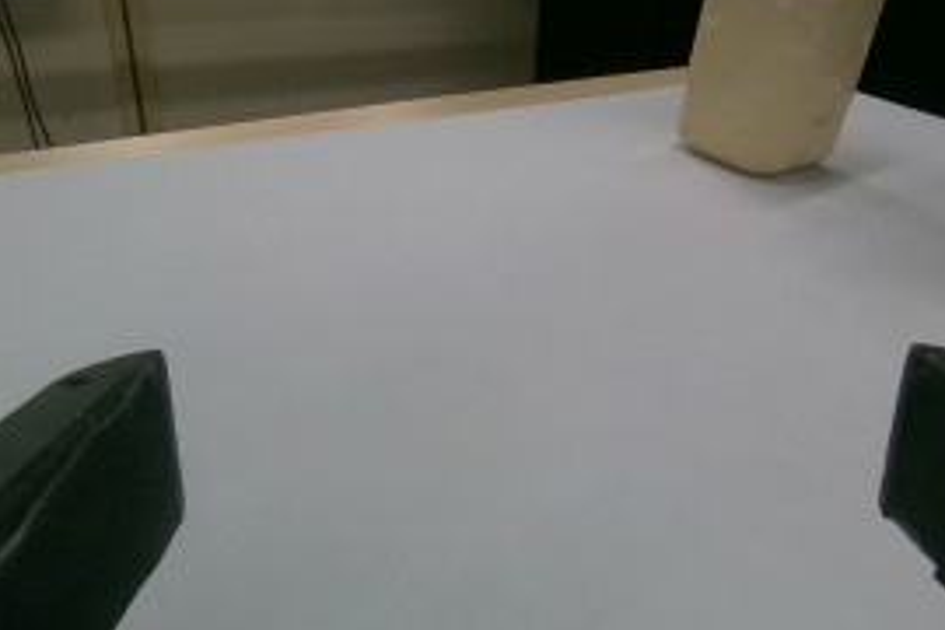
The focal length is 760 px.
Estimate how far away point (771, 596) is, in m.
0.20
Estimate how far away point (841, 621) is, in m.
0.20
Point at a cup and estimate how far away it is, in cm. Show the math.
Position in the image: (778, 68)
Opposite edges: (695, 49), (854, 89)
Apparent size = √((854 − 695)² + (89 − 49)²) = 164 px
Physical size ≈ 9.7 cm
Distance = focal length × physical size / apparent size = 760 × 9.7 / 164 = 45.0 cm
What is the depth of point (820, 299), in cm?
34.2
